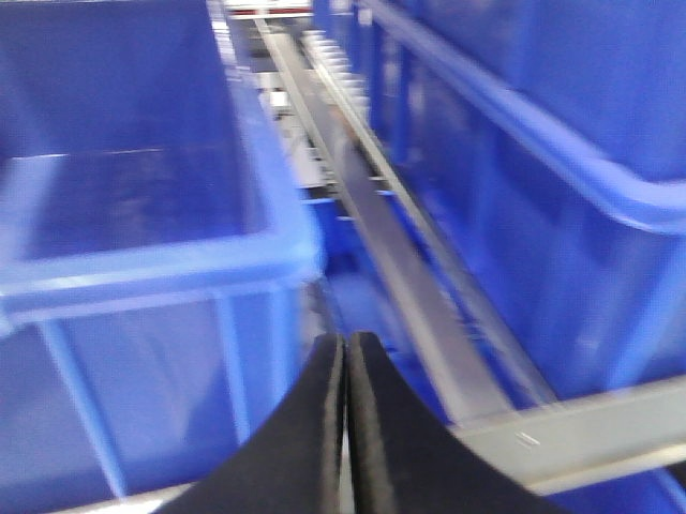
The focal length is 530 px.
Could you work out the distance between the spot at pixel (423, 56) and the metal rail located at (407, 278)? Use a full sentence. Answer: The 3D distance between the spot at pixel (423, 56) and the metal rail located at (407, 278) comes to 197 mm.
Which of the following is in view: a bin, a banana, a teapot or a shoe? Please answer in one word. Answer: Bin
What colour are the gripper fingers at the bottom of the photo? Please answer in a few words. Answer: Black or dark grey
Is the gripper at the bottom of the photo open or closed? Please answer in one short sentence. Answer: The gripper appears to be closed, with its two fingers together.
